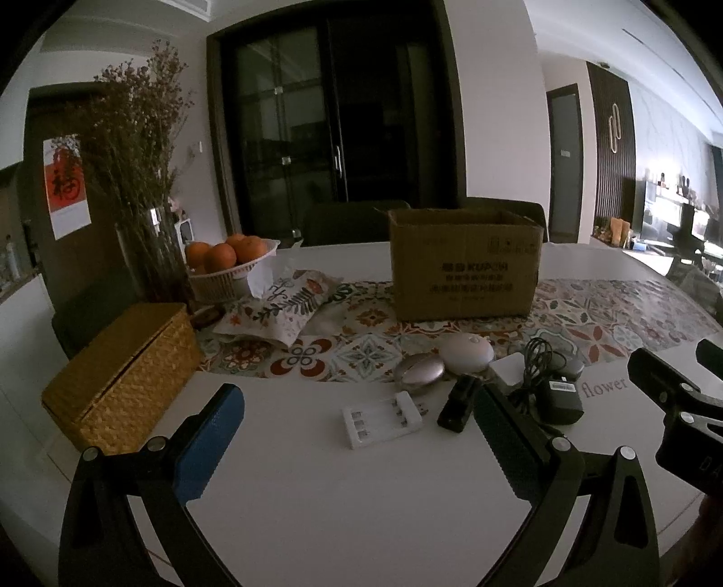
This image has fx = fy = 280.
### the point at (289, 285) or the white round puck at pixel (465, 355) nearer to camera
the white round puck at pixel (465, 355)

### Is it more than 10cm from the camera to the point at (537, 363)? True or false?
true

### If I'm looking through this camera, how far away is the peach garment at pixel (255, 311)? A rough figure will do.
There isn't a peach garment in this view.

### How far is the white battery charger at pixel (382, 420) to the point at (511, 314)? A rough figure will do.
approximately 28cm

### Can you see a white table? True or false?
true

